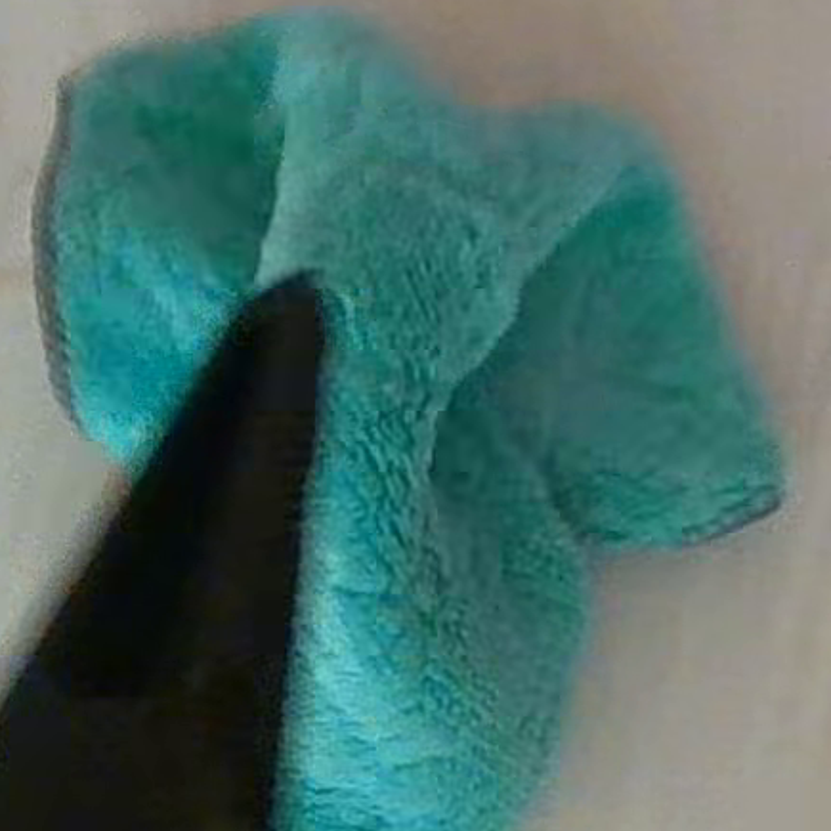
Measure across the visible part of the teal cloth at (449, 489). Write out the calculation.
Real size: about 15.7 cm
Opposite edges: (256, 19), (555, 745)
Size in pixels = sqrt((555 - 256)^2 + (745 - 19)^2) = 785 px
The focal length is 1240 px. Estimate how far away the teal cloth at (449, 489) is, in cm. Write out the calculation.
Depth = focal length * real size / size in pixels = 1240 * 15.7 / 785 = 24.8 cm
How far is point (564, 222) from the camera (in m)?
0.230
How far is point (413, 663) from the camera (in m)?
0.200
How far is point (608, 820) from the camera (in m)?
0.241
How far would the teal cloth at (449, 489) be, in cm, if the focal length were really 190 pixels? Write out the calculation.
Depth = focal length * real size / size in pixels = 190 * 15.7 / 785 = 3.8 cm
